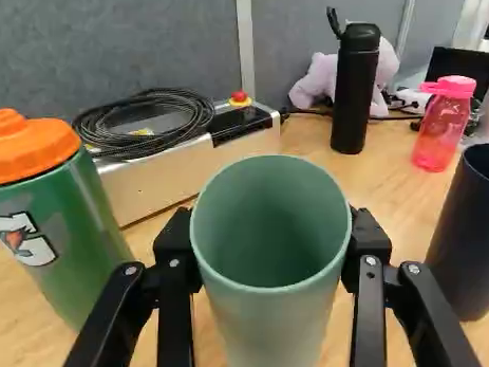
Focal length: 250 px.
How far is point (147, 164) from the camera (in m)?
0.332
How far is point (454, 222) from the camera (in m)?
0.223
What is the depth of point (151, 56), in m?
0.467
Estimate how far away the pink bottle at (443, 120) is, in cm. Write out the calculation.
Real size ≈ 17.6 cm
Endpoints: (438, 171), (449, 75)
Size in the image = √((449 − 438)² + (171 − 75)²) = 97 px
Depth = focal length × real size ÷ size in the image = 250 × 17.6 ÷ 97 = 45.4 cm
